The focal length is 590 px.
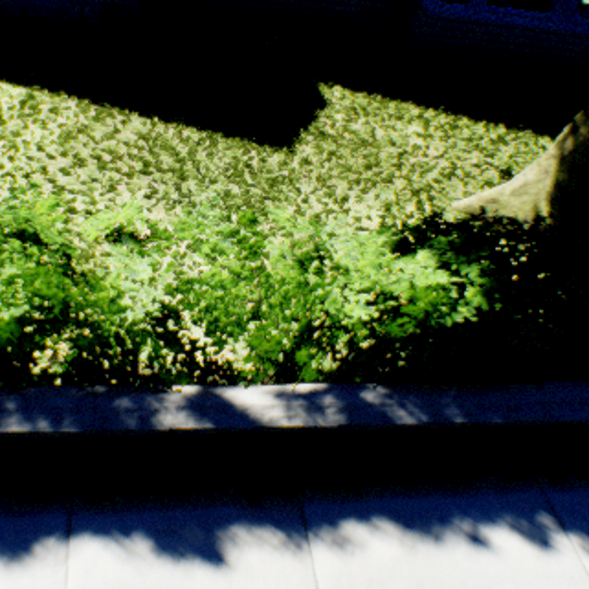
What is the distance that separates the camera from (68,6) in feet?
32.6

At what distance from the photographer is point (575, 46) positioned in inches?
523

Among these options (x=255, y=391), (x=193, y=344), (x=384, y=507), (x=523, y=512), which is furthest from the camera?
(x=523, y=512)

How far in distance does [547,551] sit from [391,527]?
129 centimetres

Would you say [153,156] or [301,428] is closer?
[301,428]

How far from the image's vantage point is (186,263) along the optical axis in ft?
21.6

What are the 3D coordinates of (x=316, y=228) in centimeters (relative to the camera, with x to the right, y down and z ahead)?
(16, -58, 489)

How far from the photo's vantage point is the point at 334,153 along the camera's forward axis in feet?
29.4

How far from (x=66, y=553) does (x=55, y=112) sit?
5965 mm

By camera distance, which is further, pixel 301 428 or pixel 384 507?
pixel 384 507

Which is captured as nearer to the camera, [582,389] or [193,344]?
[193,344]

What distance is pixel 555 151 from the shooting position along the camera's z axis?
24.8 ft

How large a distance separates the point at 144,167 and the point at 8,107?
89.0 inches

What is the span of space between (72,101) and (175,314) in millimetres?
5624

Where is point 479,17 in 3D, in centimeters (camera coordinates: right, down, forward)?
(381, -585, 1216)

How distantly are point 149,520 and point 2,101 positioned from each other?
6309mm

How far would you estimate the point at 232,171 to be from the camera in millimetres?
7907

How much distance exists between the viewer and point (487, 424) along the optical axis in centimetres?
528

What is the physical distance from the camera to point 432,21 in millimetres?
11964

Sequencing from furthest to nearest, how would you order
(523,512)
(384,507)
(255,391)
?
1. (523,512)
2. (384,507)
3. (255,391)

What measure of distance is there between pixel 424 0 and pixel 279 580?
11.5 metres

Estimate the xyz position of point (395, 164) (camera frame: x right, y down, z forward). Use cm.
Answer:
(149, -206, 909)

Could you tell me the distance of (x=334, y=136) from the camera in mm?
9092
